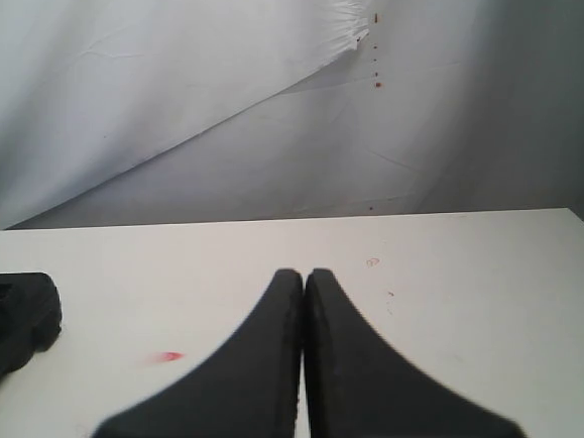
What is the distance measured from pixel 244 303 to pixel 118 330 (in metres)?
0.128

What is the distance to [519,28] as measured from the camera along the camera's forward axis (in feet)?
2.789

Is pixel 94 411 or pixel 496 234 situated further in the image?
pixel 496 234

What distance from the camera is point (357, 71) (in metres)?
0.898

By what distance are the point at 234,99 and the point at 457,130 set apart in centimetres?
42.6

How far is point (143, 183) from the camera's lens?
1019 millimetres

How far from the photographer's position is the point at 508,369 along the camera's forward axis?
42.4cm

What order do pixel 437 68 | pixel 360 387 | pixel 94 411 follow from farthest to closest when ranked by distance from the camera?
pixel 437 68 → pixel 94 411 → pixel 360 387

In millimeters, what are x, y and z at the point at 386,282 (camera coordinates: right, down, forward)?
(105, 70, 556)

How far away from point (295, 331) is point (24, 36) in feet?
3.273

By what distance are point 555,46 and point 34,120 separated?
968 millimetres

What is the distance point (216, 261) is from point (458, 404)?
1.879 ft

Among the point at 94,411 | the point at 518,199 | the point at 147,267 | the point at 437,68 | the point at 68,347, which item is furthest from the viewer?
the point at 518,199

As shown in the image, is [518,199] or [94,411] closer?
[94,411]

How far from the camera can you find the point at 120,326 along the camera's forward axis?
517 mm

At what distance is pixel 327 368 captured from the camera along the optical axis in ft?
0.247

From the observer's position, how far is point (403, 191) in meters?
0.994

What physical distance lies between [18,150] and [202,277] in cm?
62.7

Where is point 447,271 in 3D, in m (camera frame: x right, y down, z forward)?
(0.176, 0.060, 0.567)

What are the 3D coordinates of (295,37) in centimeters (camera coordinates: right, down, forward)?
(0.5, -32.4, 87.6)

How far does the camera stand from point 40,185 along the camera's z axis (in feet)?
3.388

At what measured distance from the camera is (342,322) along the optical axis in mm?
91
